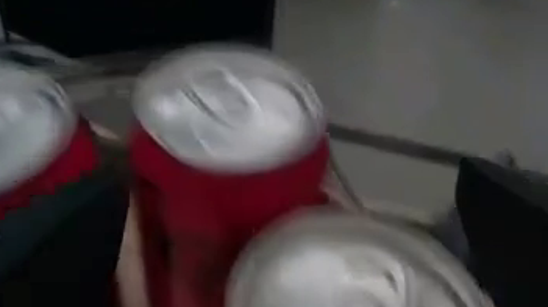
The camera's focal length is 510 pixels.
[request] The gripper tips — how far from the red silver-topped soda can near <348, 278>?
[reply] Around 2.6 cm.
